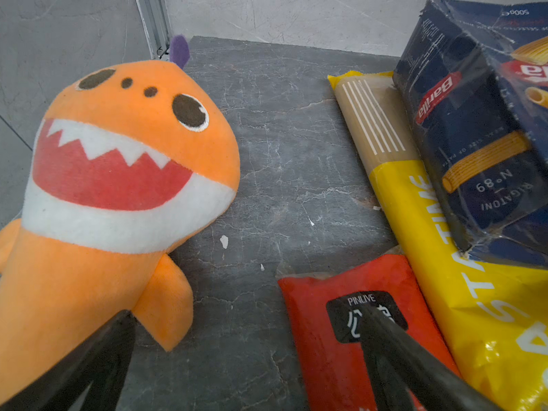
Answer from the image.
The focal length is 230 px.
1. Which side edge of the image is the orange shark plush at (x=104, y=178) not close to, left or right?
right
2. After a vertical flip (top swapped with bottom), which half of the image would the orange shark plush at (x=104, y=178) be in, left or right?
left
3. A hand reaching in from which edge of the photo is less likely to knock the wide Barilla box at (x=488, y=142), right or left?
left
